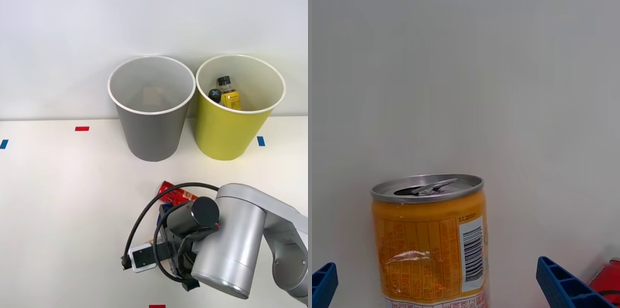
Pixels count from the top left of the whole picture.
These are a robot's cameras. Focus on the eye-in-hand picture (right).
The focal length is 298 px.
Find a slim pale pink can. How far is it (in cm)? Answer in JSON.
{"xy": [438, 295], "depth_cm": 12.0}
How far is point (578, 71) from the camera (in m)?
0.18
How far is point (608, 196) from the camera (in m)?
0.20
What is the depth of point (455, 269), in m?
0.12
